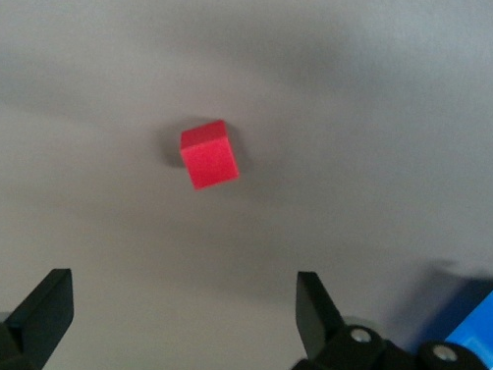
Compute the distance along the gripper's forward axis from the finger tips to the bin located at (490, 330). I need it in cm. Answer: 15.5
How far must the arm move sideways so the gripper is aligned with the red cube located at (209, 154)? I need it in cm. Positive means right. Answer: +1.0
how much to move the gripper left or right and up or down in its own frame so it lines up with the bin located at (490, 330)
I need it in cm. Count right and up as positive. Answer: [+25.4, -10.7]
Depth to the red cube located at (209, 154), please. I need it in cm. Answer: 26.6
